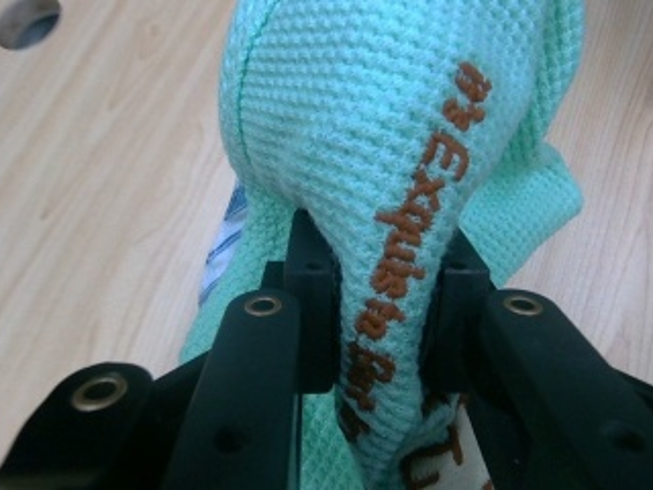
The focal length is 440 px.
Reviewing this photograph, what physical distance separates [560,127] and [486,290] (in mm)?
180

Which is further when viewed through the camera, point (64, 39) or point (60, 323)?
point (64, 39)

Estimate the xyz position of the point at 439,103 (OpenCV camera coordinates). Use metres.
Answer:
(0.019, -0.024, 0.074)

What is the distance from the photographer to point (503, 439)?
6.9 cm

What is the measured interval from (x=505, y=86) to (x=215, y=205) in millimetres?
183

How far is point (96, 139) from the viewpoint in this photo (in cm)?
26.4

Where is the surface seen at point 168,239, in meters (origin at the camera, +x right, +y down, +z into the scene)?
(-0.083, -0.003, 0.236)

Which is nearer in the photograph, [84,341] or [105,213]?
[84,341]

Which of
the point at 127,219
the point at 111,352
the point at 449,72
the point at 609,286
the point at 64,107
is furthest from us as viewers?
the point at 64,107

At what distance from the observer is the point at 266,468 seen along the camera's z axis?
0.155 ft

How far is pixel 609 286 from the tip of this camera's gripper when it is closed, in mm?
142

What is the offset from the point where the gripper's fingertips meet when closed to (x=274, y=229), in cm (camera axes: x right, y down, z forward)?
(-2.6, -0.6, 0.3)

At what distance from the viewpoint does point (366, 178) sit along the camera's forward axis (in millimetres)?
79

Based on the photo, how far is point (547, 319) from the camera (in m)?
0.071

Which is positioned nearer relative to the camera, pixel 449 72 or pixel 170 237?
pixel 449 72

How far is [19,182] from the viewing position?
0.262 m

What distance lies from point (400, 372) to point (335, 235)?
1.16 inches

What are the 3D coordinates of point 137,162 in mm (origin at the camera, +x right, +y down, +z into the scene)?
(-108, -47, 255)

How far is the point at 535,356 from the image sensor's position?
2.44 inches

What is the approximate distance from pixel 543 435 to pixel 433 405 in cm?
4.0

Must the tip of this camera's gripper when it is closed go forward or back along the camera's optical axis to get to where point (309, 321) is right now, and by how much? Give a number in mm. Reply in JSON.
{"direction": "back", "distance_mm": 27}

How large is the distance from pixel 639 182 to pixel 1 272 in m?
0.333

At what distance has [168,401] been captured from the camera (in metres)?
0.067

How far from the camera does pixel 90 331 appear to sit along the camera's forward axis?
22.6 cm

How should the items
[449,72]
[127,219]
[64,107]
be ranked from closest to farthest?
1. [449,72]
2. [127,219]
3. [64,107]

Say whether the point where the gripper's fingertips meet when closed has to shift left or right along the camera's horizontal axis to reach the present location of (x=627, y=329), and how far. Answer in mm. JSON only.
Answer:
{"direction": "right", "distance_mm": 118}

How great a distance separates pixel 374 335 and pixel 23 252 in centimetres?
24.0
